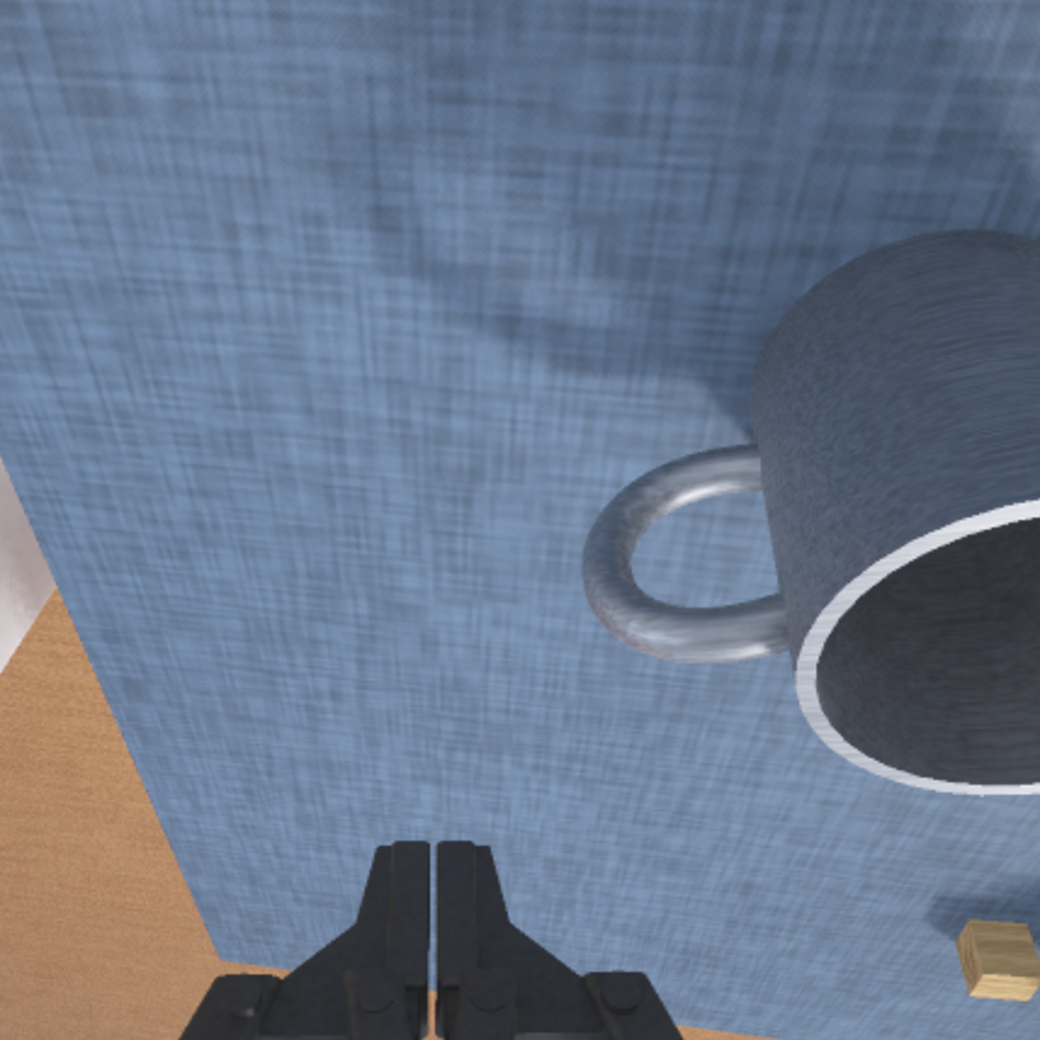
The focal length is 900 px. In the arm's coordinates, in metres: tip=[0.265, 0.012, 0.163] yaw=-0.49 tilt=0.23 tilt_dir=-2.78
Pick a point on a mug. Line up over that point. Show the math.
Mug: at (936, 450)
Spot straight below the gripper: (512, 400)
Gap right in the picture ≈ 0.064 m
Gap up in the picture ≈ 0.041 m (measured in the arm's xy plane; from this camera angle, the point appears below the landing spot)
Picture right, in the arm's axes = (cos(yaw), sin(yaw)) = (cos(-0.49), sin(-0.49)) = (0.882, -0.471)
Picture up, in the arm's axes = (-sin(yaw), cos(yaw)) = (0.471, 0.882)
Move = gap right · picture right + gap up · picture up = 0.064 · (0.882, -0.471) + 0.041 · (0.471, 0.882) = (0.076, 0.006) m
New position = tip + move = (0.265, 0.012) + (0.076, 0.006) = (0.341, 0.018) m
Length of the move = √(0.076² + 0.006²) = 0.076 m
Lined up before the move (within 0.02 m)? 0.076 ≥ 0.02, so no
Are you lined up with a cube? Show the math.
Cube: at (999, 961)
Spot straight below the gripper: (512, 400)
Gap right in the picture ≈ 0.193 m
Gap up in the picture ≈ -0.210 m
Picture right, in the arm's axes = (cos(yaw), sin(yaw)) = (cos(-0.49), sin(-0.49)) = (0.882, -0.471)
Picture up, in the arm's axes = (-sin(yaw), cos(yaw)) = (0.471, 0.882)
Move = gap right · picture right + gap up · picture up = 0.193 · (0.882, -0.471) + (-0.210) · (0.471, 0.882) = (0.071, -0.276) m
New position = tip + move = (0.265, 0.012) + (0.071, -0.276) = (0.336, -0.264) m
Length of the move = √(0.071² + (-0.276)²) = 0.285 m
Lined up (within 0.02 m)? 0.285 ≥ 0.02, so no
